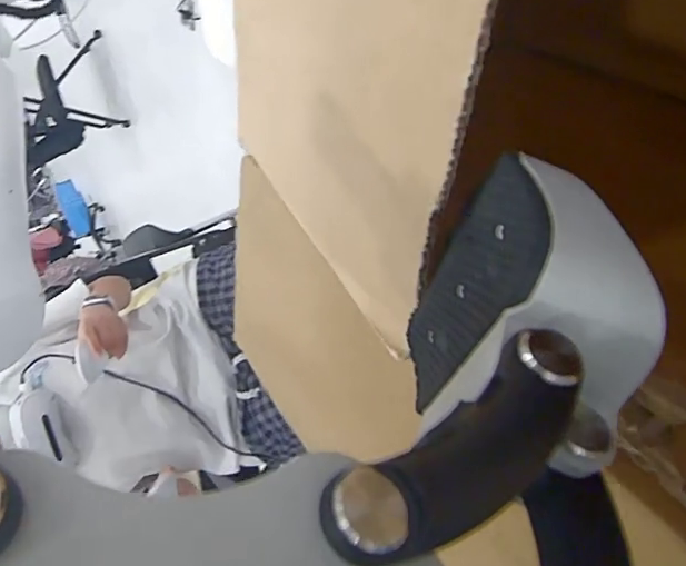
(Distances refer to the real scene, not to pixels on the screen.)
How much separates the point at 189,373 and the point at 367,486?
954 mm

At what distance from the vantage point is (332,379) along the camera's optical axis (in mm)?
228

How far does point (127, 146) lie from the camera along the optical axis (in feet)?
9.571

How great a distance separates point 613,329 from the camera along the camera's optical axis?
0.292 ft

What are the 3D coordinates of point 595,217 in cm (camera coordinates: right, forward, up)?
(3.8, 9.3, 1.0)

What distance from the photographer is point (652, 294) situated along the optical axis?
3.56 inches

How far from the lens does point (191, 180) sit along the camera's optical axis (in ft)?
7.917

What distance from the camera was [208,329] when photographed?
0.976 meters

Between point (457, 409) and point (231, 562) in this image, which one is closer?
point (231, 562)

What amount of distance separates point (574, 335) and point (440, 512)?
1.31 inches

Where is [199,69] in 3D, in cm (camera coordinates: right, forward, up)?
(-55.3, 194.9, 82.1)

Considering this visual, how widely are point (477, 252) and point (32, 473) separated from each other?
74 mm

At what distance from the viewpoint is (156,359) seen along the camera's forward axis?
3.084 feet

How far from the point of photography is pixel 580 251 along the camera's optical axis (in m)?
0.089

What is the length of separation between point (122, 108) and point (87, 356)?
232.8 cm

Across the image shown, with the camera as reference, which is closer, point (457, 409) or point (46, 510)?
point (46, 510)

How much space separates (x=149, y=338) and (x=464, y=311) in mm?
924

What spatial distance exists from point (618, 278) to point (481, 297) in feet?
0.062

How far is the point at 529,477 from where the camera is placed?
7.8cm

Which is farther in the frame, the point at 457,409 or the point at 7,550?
the point at 457,409

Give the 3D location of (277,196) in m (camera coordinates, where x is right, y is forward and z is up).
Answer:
(-0.025, 0.206, 0.032)
